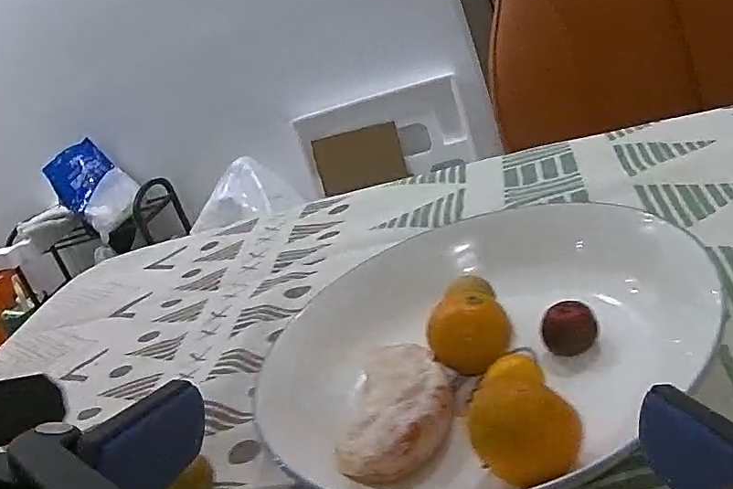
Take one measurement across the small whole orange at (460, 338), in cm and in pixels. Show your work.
Real size ≈ 3.7 cm
Opposite edges: (438, 360), (497, 302)
Apparent size = √((497 − 438)² + (360 − 302)²) = 83 px
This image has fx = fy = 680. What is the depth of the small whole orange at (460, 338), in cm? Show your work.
Distance from the camera = focal length × real size ÷ apparent size = 680 × 3.7 ÷ 83 = 30.3 cm
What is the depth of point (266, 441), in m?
0.254
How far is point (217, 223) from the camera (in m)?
1.770
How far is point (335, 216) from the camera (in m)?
0.557
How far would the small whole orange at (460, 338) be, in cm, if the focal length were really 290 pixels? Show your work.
Distance from the camera = focal length × real size ÷ apparent size = 290 × 3.7 ÷ 83 = 12.9 cm
